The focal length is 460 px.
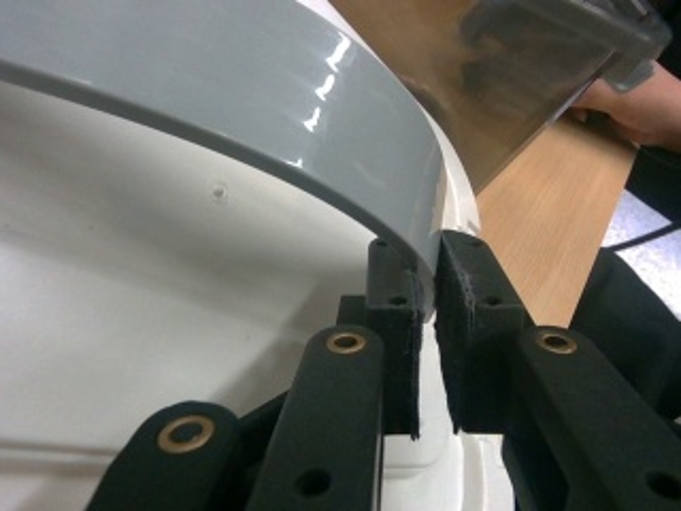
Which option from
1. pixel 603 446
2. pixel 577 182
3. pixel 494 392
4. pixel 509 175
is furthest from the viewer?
pixel 577 182

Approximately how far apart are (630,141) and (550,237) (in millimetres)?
191

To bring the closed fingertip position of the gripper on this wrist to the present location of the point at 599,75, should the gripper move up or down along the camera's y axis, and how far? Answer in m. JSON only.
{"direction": "up", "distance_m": 0.089}

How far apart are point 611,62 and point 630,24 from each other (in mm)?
18

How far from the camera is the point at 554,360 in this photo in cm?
6.5

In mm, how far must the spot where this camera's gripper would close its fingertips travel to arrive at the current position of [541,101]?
154

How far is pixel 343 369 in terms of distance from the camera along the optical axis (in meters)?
0.066

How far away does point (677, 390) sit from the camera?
28.5cm

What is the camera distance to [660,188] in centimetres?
124.9

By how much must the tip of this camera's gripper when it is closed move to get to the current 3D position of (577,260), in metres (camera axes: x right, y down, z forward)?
(0.133, -0.004, 0.172)

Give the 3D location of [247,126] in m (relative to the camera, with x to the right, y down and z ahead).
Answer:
(-0.013, -0.018, 0.067)

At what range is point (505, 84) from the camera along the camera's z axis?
218 mm

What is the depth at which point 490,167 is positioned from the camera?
256mm

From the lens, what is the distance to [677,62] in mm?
1062

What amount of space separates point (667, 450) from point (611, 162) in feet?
1.302

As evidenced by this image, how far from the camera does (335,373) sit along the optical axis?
65 millimetres

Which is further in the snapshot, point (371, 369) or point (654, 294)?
point (654, 294)

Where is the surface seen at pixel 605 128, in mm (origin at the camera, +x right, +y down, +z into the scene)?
(245, -117, 406)

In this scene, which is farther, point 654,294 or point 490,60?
point 654,294

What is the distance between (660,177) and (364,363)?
1.498 m

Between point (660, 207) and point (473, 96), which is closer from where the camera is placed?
point (473, 96)

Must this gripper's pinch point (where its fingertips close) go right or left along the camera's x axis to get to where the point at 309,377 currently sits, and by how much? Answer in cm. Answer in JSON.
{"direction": "left", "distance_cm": 2.4}

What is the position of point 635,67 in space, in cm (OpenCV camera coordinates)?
(12.9, -8.2, 19.0)

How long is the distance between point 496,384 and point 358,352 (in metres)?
0.026

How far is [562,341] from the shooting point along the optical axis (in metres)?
0.070

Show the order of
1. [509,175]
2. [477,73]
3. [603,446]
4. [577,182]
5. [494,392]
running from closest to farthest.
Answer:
[603,446], [494,392], [477,73], [509,175], [577,182]
